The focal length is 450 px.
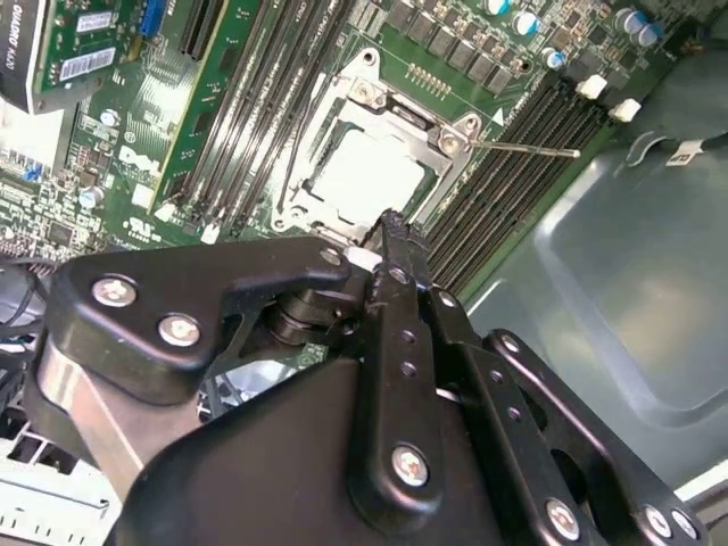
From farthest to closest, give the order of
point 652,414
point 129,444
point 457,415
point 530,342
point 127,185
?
point 127,185
point 530,342
point 652,414
point 457,415
point 129,444

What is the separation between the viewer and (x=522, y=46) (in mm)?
193

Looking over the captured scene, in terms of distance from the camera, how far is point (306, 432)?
0.068 metres

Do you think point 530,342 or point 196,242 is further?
point 196,242

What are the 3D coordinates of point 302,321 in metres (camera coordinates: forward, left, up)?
(0.108, 0.014, -0.012)

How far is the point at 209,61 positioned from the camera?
17.0 cm

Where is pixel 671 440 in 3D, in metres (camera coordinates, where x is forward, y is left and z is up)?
(0.133, -0.092, -0.051)

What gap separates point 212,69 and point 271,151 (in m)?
0.050

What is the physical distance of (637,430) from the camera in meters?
0.146

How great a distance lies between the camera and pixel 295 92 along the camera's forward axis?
7.98 inches

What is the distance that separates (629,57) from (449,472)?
20.5cm

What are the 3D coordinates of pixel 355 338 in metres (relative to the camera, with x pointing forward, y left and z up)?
(0.101, 0.001, -0.015)

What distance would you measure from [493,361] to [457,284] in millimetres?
165

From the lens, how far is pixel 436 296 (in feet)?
0.411

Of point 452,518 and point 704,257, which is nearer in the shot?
point 452,518

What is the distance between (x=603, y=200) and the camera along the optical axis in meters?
0.211

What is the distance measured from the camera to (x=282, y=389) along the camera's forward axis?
75 mm

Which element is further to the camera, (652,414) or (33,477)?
(33,477)

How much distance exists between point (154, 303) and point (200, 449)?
0.084 ft

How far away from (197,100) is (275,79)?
0.038 m

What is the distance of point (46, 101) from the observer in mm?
149

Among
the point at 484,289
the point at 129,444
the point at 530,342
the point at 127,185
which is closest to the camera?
the point at 129,444

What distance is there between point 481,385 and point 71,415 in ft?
0.234
